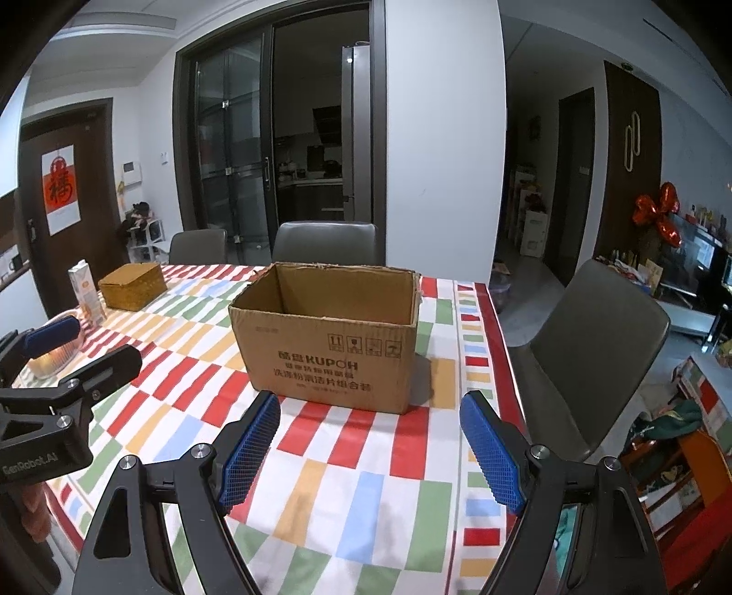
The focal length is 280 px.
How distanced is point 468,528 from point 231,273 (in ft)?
2.829

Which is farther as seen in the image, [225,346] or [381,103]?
[381,103]

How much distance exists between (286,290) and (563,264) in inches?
119.66

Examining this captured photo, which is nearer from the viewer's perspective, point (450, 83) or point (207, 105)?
point (450, 83)

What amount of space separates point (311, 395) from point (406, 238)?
123.2cm

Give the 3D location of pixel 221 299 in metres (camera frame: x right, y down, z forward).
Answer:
(-0.382, -0.041, 0.655)

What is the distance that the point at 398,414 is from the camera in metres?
0.363

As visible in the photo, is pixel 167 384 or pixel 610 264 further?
pixel 610 264

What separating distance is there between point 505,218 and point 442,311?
3.683 meters

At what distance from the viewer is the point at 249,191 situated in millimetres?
1630

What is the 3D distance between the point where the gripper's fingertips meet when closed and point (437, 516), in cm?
21.8

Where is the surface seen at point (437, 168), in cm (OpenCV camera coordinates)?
(33.1, -71.9, 122.3)

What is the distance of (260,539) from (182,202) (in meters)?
2.203

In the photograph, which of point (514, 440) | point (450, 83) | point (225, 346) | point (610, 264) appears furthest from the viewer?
point (610, 264)

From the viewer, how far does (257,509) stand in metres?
0.239

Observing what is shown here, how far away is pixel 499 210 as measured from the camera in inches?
49.37

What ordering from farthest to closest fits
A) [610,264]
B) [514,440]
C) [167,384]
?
[610,264] > [167,384] > [514,440]

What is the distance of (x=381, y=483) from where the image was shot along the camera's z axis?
0.911ft

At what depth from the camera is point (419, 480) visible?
278 millimetres

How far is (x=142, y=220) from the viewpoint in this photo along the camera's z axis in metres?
1.575

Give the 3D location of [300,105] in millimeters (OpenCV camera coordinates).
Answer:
(-920, -2771, 2887)

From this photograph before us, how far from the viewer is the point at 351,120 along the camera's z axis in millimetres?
1386

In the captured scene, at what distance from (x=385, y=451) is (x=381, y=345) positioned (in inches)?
5.28

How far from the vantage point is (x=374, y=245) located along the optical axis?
862 millimetres

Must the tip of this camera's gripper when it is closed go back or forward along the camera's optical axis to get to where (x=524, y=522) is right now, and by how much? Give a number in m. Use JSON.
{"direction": "back", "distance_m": 0.080}

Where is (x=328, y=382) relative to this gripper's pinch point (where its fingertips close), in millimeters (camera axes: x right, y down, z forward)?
(-54, 49, 219)

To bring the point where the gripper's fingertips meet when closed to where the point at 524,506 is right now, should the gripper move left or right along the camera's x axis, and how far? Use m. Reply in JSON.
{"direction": "right", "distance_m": 0.042}
